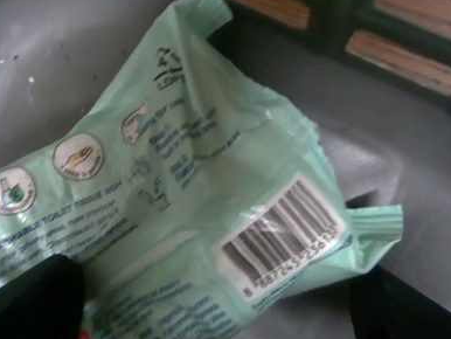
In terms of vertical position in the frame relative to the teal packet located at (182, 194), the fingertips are further down.
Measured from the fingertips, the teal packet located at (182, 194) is 2.5 cm away.
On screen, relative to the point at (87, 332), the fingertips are higher.
